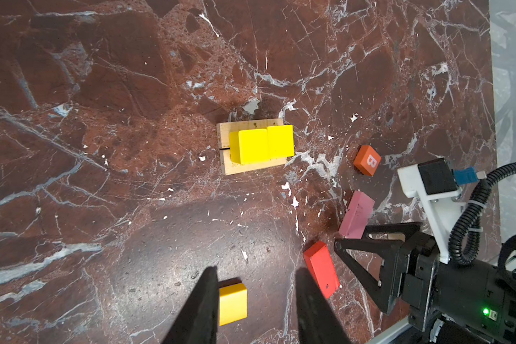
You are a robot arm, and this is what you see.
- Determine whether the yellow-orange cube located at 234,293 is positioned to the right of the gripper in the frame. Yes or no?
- no
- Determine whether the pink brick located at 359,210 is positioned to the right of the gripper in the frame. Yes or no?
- yes
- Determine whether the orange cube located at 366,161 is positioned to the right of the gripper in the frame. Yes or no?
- yes
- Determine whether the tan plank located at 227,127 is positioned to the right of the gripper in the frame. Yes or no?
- no
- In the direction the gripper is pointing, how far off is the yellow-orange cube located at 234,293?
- 0.101 metres
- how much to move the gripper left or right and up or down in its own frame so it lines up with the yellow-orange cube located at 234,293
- left by 0.025 metres, down by 0.155 metres
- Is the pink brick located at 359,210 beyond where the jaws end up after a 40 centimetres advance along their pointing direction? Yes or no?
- no
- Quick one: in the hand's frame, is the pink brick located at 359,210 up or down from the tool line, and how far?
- down by 0.133 metres
